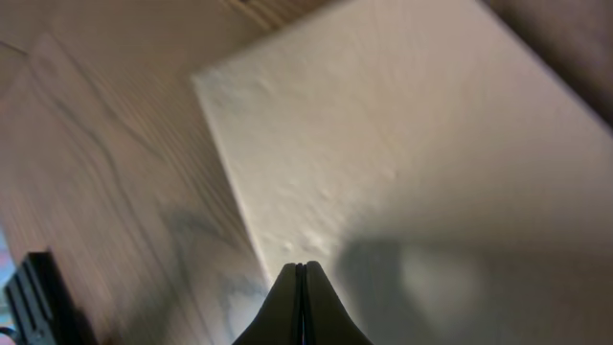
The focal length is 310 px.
The spot at (132, 28) is at a depth of 43 cm.
The depth at the spot at (581, 62) is 20 cm.
The spot at (173, 73) appears at a camera distance of 37 cm.
The depth at the spot at (593, 126) is 19 cm.
The z-distance from the camera to the spot at (66, 109) is 46 cm.
Relative to the camera, the spot at (179, 94) sits at a depth of 36 cm.
